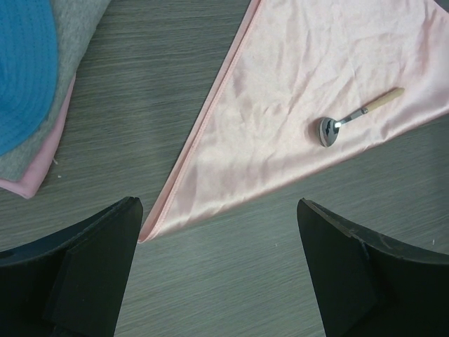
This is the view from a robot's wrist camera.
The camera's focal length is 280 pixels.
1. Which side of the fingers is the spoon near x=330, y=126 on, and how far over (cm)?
For the spoon near x=330, y=126: 14.7 cm right.
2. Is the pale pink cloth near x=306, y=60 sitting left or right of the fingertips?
right
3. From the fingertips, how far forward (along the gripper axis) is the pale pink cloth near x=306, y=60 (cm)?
Still 25.5 cm.
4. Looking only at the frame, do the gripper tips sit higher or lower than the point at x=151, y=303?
In the frame, the gripper tips appear higher than the point at x=151, y=303.
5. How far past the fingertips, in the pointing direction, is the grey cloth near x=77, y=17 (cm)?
Something like 17.1 cm.
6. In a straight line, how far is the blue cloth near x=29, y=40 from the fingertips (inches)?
8.4 in, roughly.
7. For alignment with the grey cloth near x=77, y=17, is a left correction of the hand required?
yes
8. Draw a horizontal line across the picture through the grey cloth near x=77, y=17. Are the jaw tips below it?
Yes.
